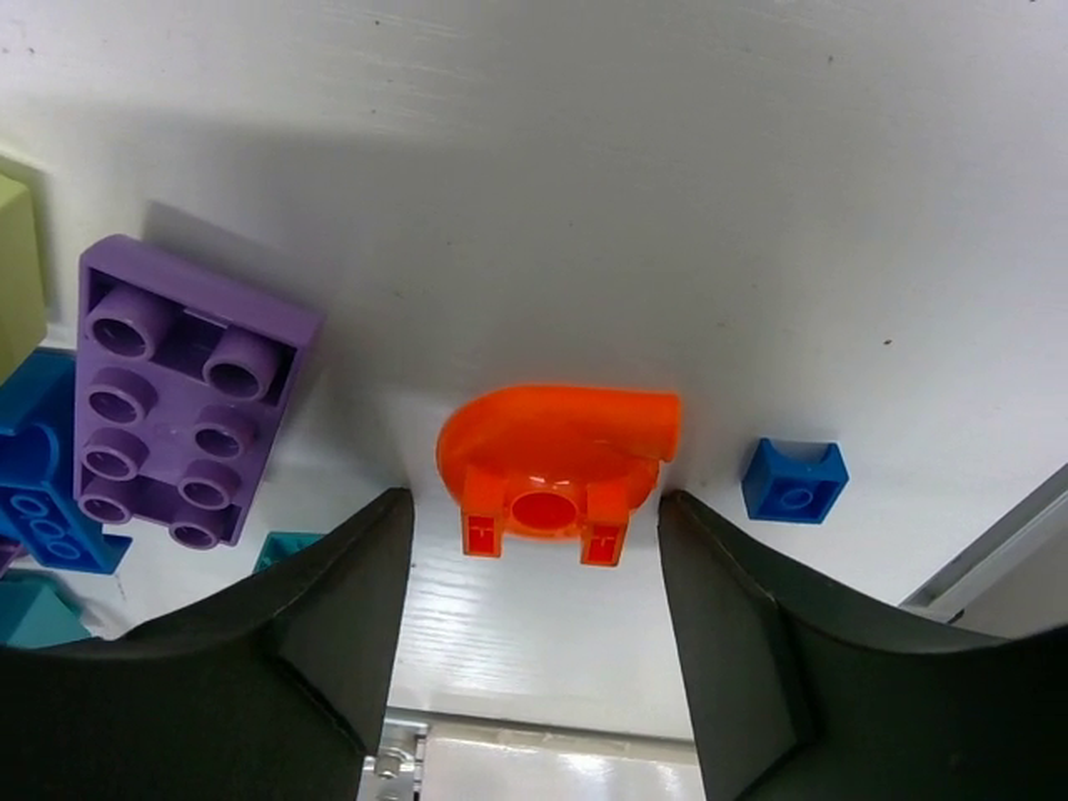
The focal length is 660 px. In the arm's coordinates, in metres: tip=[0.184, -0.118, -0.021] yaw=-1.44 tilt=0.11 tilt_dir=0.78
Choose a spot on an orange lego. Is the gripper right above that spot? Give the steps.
Orange lego: pixel (543, 463)
Spot straight below the gripper: (533, 504)
Gap right in the picture ≈ 0.003 m
Gap up in the picture ≈ 0.023 m
Picture right, in the arm's axes = (cos(yaw), sin(yaw)) = (cos(-1.44), sin(-1.44)) = (0.130, -0.991)
Picture up, in the arm's axes = (-sin(yaw), cos(yaw)) = (0.991, 0.130)
Move = gap right × picture right + gap up × picture up = 0.003 × (0.130, -0.991) + 0.023 × (0.991, 0.130) = (0.023, 0.000) m
Target = tip + move = (0.184, -0.118) + (0.023, 0.000) = (0.207, -0.118) m
Length of the move = √(0.023² + 0.000²) = 0.023 m
Lined up (within 0.02 m)? 0.023 ≥ 0.02, so no
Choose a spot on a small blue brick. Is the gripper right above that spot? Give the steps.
Small blue brick: pixel (785, 491)
Spot straight below the gripper: (533, 504)
Gap right in the picture ≈ 0.052 m
Gap up in the picture ≈ 0.016 m
Picture right, in the arm's axes = (cos(yaw), sin(yaw)) = (cos(-1.44), sin(-1.44)) = (0.130, -0.991)
Picture up, in the arm's axes = (-sin(yaw), cos(yaw)) = (0.991, 0.130)
Move = gap right × picture right + gap up × picture up = 0.052 × (0.130, -0.991) + 0.016 × (0.991, 0.130) = (0.023, -0.049) m
Target = tip + move = (0.184, -0.118) + (0.023, -0.049) = (0.207, -0.167) m
Length of the move = √(0.023² + (-0.049)²) = 0.054 m
Lined up (within 0.02 m)? 0.054 ≥ 0.02, so no
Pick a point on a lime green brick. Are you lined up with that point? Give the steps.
Lime green brick: pixel (20, 266)
Spot straight below the gripper: (533, 504)
Gap right in the picture ≈ -0.078 m
Gap up in the picture ≈ 0.065 m
Picture right, in the arm's axes = (cos(yaw), sin(yaw)) = (cos(-1.44), sin(-1.44)) = (0.130, -0.991)
Picture up, in the arm's axes = (-sin(yaw), cos(yaw)) = (0.991, 0.130)
Move = gap right × picture right + gap up × picture up = -0.078 × (0.130, -0.991) + 0.065 × (0.991, 0.130) = (0.054, 0.086) m
Target = tip + move = (0.184, -0.118) + (0.054, 0.086) = (0.238, -0.032) m
Length of the move = √(0.054² + 0.086²) = 0.102 m
Lined up (within 0.02 m)? 0.102 ≥ 0.02, so no
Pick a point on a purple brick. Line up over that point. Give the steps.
Purple brick: pixel (191, 354)
Spot straight below the gripper: (533, 504)
Gap right in the picture ≈ -0.051 m
Gap up in the picture ≈ 0.054 m
Picture right, in the arm's axes = (cos(yaw), sin(yaw)) = (cos(-1.44), sin(-1.44)) = (0.130, -0.991)
Picture up, in the arm's axes = (-sin(yaw), cos(yaw)) = (0.991, 0.130)
Move = gap right × picture right + gap up × picture up = -0.051 × (0.130, -0.991) + 0.054 × (0.991, 0.130) = (0.047, 0.058) m
Target = tip + move = (0.184, -0.118) + (0.047, 0.058) = (0.231, -0.060) m
Length of the move = √(0.047² + 0.058²) = 0.075 m
Lined up before the move (within 0.02 m)? 0.075 ≥ 0.02, so no
